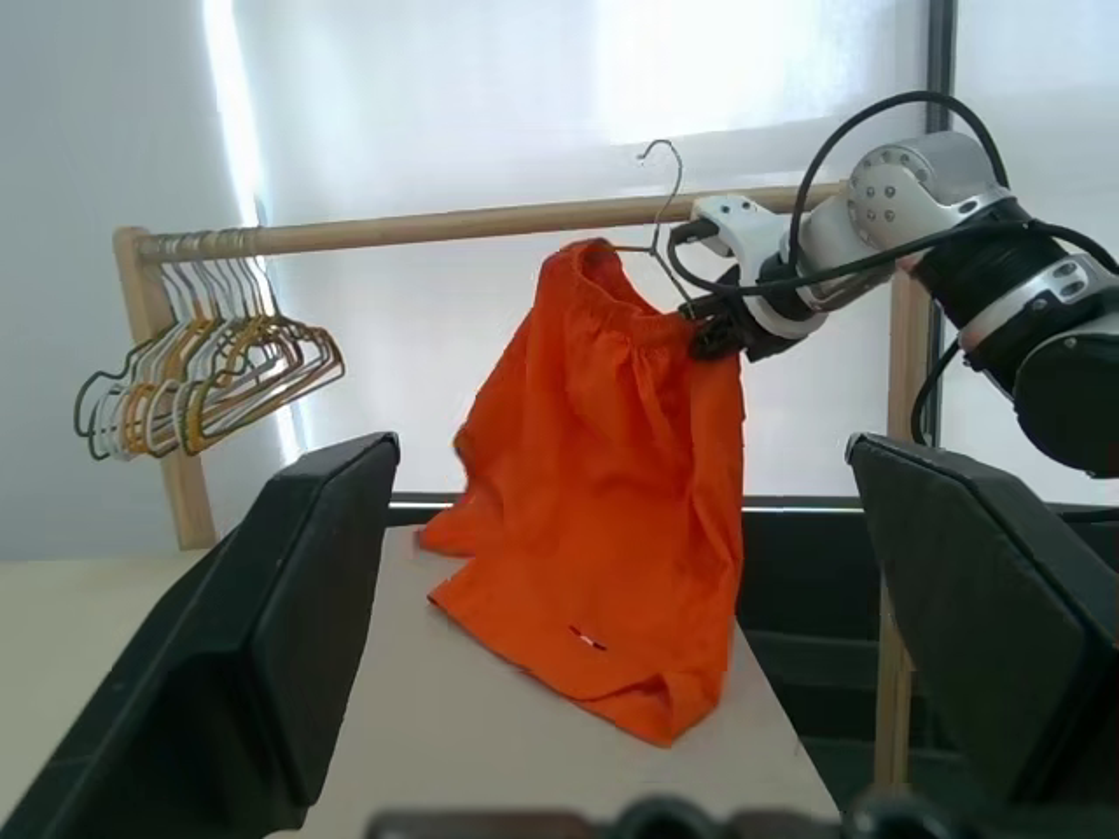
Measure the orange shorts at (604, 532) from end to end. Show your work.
Actual size ≈ 25.7 cm
Edge pixels: (532, 674), (693, 360)
Apparent size = √((693 − 532)² + (674 − 360)²) = 353 px
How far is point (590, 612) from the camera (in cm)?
50.9
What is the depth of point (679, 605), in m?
0.501
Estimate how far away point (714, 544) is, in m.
0.519
